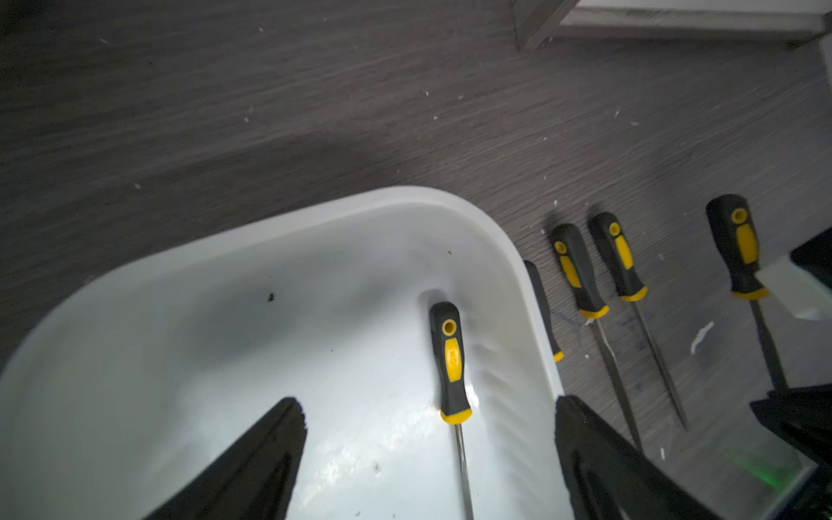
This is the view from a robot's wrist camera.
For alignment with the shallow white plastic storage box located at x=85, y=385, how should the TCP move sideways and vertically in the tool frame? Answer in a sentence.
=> You point straight at the shallow white plastic storage box after moving 106 millimeters left and 12 millimeters up.
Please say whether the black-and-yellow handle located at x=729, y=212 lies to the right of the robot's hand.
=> yes
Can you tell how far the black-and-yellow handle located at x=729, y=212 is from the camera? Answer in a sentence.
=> Looking through the camera, the black-and-yellow handle located at x=729, y=212 is about 135 millimeters away.
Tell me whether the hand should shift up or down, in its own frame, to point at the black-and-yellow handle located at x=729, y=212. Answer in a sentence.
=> For pointing at the black-and-yellow handle located at x=729, y=212, the required vertical shift in the gripper frame is up.
